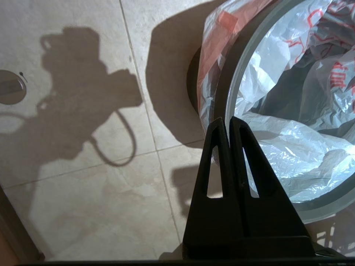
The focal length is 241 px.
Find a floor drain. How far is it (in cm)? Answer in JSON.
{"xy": [4, 87], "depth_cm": 40.6}
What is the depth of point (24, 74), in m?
0.410
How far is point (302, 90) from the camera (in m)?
0.342
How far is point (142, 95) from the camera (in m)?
0.475
